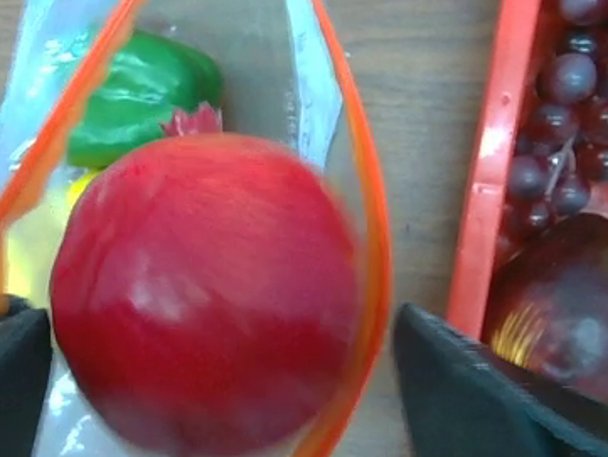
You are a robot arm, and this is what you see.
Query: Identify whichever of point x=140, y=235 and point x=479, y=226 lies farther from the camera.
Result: Point x=479, y=226
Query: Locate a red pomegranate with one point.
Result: x=204, y=292
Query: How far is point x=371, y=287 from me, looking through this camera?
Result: 15.2 cm
